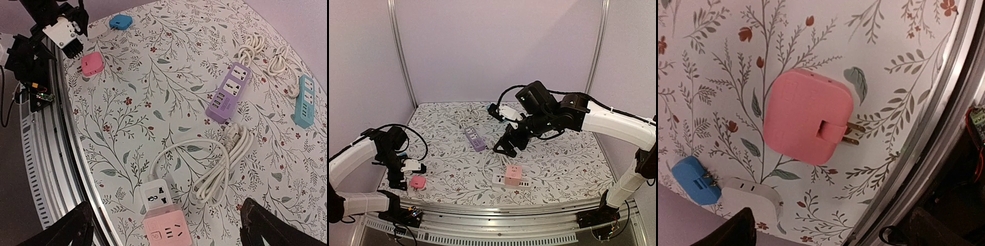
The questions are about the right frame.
> how much left or right till im lined up with the white adapter @ <751, 198>
8.4 cm to the left
> how far to the pink square plug @ <807, 116> from gripper tips in each direction
1.7 cm to the left, 3.9 cm up and 5.4 cm forward
> What side-to-side motion aligns the claw with the blue plug @ <693, 180>?
16.2 cm to the left
